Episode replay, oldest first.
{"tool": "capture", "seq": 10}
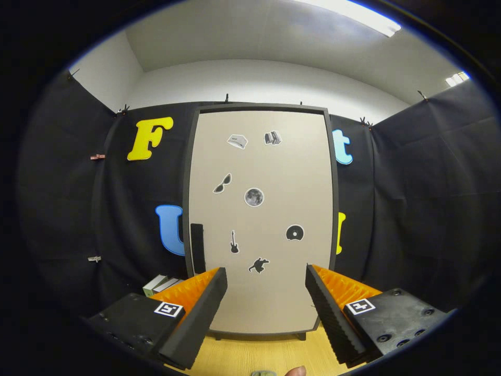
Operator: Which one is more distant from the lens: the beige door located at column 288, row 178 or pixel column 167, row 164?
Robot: pixel column 167, row 164
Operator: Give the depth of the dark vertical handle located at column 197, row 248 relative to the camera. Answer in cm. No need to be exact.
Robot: 38
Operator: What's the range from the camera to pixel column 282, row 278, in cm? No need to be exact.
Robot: 36
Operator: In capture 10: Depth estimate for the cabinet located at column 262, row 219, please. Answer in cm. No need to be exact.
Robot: 38
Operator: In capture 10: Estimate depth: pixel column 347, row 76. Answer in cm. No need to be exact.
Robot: 128
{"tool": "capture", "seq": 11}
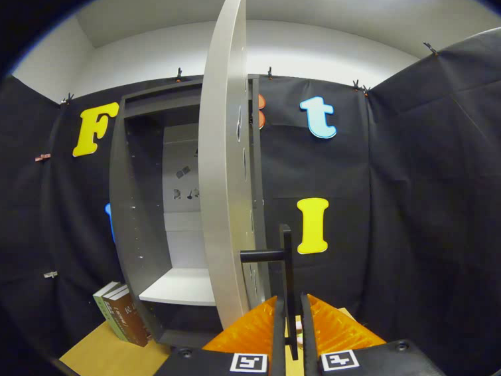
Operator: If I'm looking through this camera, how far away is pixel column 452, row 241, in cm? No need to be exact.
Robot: 52
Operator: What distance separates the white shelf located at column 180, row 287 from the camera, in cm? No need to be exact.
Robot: 55
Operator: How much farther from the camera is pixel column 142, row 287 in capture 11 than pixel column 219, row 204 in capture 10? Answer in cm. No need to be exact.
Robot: 11
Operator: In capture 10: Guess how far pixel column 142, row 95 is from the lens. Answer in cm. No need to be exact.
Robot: 117
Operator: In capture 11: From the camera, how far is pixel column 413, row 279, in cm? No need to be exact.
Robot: 70
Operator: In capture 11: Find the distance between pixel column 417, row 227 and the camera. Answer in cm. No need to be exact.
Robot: 73
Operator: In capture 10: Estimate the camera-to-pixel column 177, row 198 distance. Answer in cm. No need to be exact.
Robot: 90
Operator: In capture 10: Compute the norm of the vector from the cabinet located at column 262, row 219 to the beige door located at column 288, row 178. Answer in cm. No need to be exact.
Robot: 13
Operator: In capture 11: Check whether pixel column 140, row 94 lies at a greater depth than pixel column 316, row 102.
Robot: no
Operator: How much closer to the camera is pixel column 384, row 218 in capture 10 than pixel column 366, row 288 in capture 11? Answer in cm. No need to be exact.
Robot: 28
